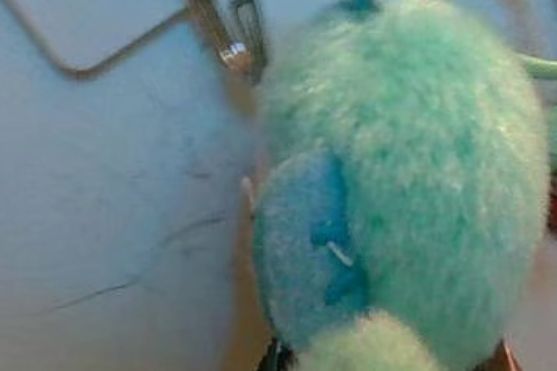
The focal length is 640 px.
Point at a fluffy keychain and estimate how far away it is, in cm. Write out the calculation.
Pixel: (402, 205)
Edges: (254, 233), (507, 316)
Apparent size = sqrt((507 - 254)^2 + (316 - 233)^2) = 266 px
Real size: about 3.0 cm
Distance = focal length * real size / apparent size = 640 * 3.0 / 266 = 7.2 cm
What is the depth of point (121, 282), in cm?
10.9
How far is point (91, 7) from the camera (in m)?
0.099
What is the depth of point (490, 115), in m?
0.070
